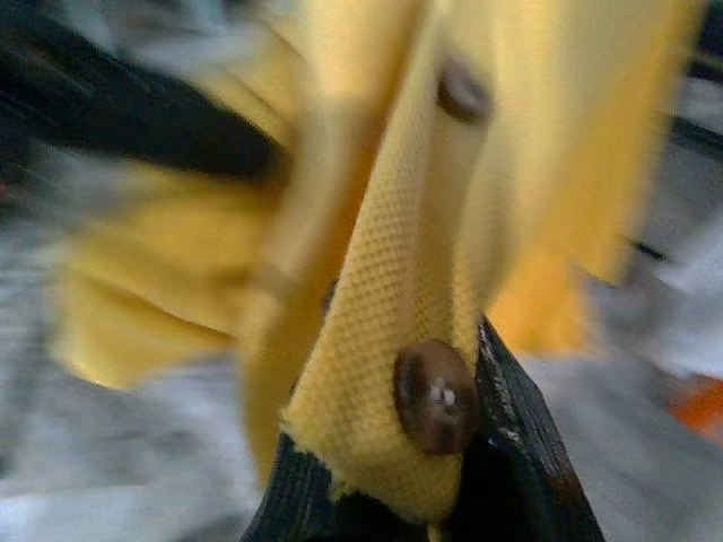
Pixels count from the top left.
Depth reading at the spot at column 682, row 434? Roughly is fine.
Approx. 35 inches.

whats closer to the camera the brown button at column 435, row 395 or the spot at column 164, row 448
The brown button at column 435, row 395.

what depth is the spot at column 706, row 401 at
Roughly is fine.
Approx. 37 inches.

